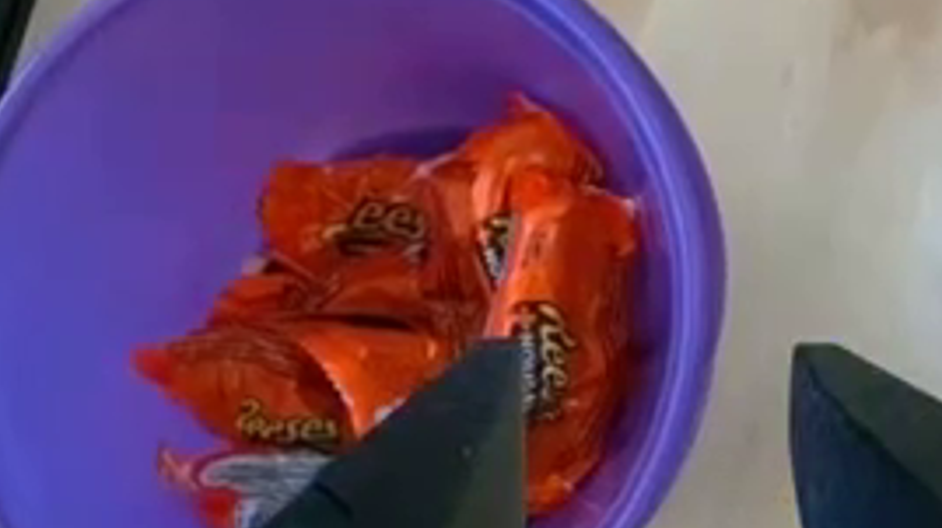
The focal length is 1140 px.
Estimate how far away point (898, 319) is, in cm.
30.6
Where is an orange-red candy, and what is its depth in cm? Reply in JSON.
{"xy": [236, 372], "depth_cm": 26.8}
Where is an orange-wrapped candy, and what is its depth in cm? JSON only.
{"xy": [562, 298], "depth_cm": 24.4}
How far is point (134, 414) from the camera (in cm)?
25.8
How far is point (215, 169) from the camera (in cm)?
28.3
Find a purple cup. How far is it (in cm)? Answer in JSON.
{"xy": [327, 36], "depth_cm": 25.8}
